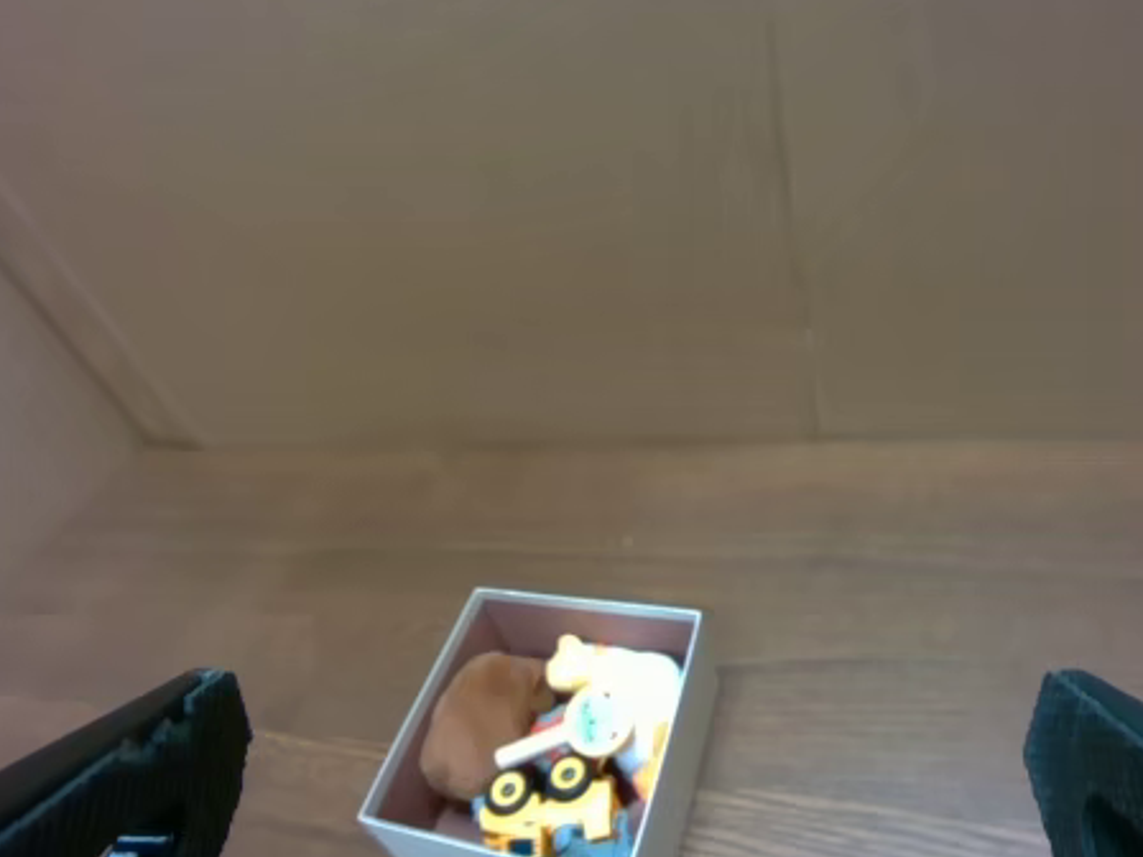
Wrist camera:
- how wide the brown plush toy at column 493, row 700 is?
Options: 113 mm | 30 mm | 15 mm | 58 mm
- 58 mm
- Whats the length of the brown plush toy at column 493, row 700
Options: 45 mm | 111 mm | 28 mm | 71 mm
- 111 mm
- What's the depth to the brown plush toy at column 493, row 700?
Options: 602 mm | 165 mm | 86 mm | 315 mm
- 602 mm
